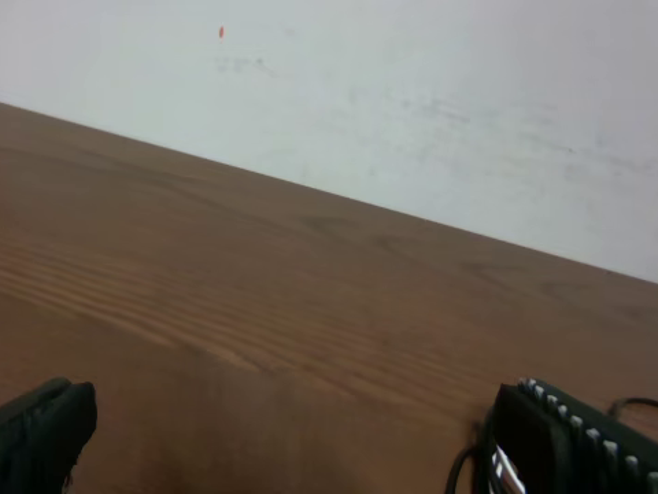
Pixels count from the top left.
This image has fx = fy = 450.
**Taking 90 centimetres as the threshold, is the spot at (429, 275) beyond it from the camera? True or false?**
false

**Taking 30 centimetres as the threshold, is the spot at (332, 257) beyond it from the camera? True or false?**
true

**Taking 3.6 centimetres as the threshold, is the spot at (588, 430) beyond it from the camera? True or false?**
true

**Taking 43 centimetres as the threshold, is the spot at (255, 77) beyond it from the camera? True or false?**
true

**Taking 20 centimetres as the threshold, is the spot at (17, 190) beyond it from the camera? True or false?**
true

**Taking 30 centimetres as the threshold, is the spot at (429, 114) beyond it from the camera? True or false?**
true

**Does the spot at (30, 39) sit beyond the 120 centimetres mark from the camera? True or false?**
false

